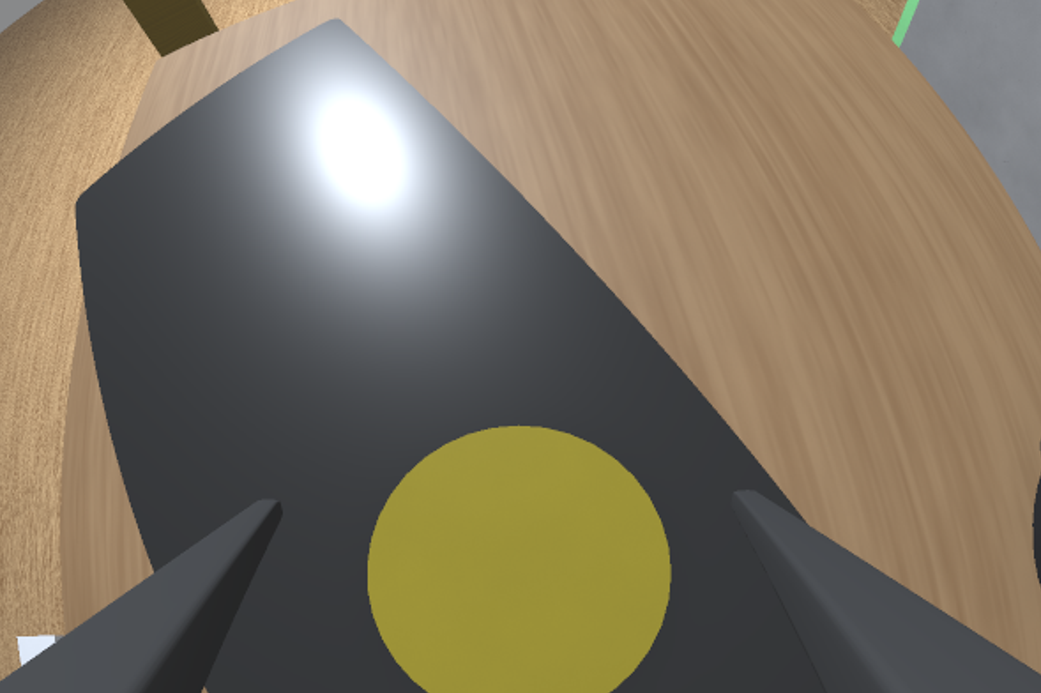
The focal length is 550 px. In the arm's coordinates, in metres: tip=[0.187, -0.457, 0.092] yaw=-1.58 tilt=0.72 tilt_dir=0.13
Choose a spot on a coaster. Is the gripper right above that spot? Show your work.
Coaster: at (518, 573)
Spot straight below the gripper: (537, 535)
Gap right in the image ≈ -0.006 m
Gap up in the image ≈ -0.012 m
Image right, in the arm's axes = (cos(yaw), sin(yaw)) = (cos(-1.58), sin(-1.58)) = (-0.009, -1.000)
Image up, in the arm's axes = (-sin(yaw), cos(yaw)) = (1.000, -0.009)
Move = gap right × image right + gap up × image up = -0.006 × (-0.009, -1.000) + (-0.012) × (1.000, -0.009) = (-0.012, 0.006) m
Goal = tip + move = (0.187, -0.457) + (-0.012, 0.006) = (0.175, -0.451) m
Length of the move = √((-0.012)² + 0.006²) = 0.013 m
Lined up (within 0.02 m)? 0.013 < 0.02, so yes
